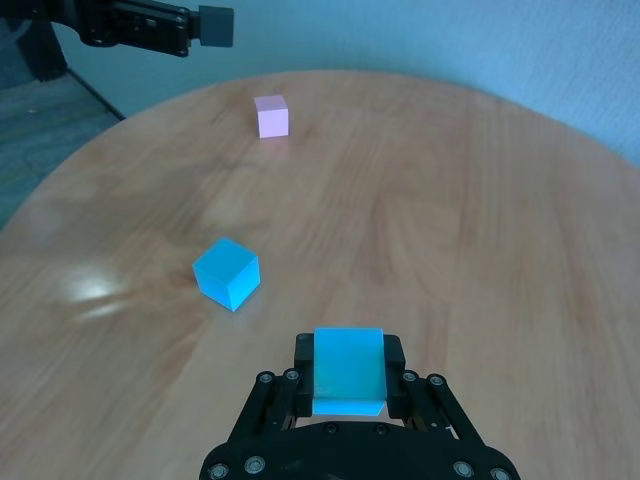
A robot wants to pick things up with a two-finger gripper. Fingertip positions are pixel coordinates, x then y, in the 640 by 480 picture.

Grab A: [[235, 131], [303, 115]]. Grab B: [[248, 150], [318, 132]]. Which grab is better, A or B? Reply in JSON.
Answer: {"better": "A", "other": "misses"}

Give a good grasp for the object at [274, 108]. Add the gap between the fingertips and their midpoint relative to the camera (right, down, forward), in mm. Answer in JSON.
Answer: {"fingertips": [[246, 126], [295, 121]], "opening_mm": 52, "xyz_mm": [-51, -124, 412]}

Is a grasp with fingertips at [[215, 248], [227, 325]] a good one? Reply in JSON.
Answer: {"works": true}

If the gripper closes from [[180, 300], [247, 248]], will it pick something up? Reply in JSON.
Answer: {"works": true}

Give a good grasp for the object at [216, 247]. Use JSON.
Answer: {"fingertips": [[186, 262], [277, 301]]}

